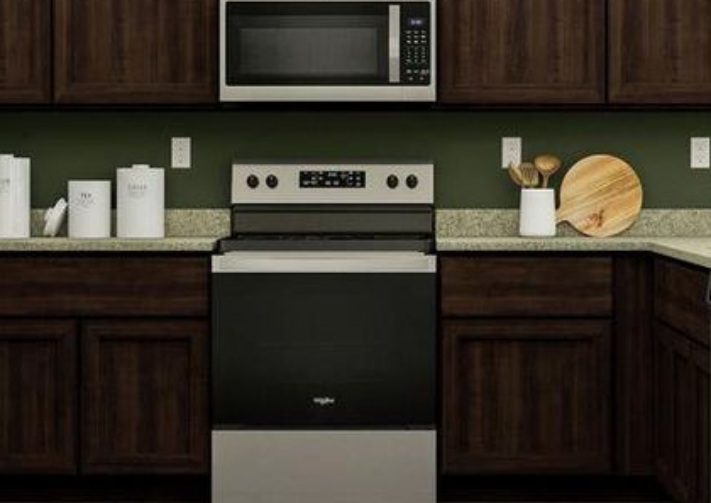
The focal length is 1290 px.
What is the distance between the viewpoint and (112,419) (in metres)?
4.46

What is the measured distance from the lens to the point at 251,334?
172 inches

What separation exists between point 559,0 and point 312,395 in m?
1.63

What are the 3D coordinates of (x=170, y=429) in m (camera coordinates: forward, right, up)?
(4.45, -0.62, -0.60)

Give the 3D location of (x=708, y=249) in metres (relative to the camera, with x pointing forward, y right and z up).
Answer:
(3.78, 1.04, 0.00)

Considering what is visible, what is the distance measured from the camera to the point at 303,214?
15.9 feet

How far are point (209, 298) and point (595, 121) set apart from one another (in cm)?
161

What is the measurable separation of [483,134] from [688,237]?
0.86 m

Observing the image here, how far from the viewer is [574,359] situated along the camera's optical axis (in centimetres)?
440

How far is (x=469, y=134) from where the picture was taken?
4.89 metres

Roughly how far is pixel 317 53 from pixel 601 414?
1.60m

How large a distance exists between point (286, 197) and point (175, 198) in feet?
1.47

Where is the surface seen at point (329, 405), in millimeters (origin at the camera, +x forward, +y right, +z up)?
(4361, -86, -513)

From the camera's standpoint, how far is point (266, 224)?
4.85 m

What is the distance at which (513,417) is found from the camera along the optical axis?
4417 millimetres

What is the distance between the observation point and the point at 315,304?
435cm

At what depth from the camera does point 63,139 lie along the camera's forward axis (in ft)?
16.3

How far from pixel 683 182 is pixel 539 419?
1.13 m
